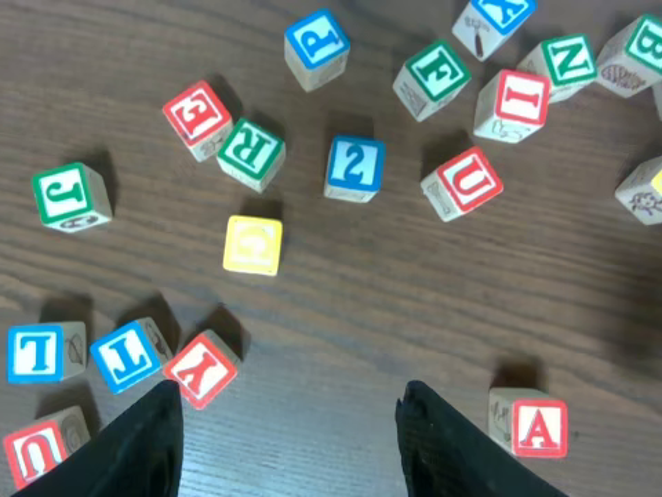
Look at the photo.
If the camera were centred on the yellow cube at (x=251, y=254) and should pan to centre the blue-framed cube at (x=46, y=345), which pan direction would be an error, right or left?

right

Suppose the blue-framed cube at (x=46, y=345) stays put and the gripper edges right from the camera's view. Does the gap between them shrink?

no

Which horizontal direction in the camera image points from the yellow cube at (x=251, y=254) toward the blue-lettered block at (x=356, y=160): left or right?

right

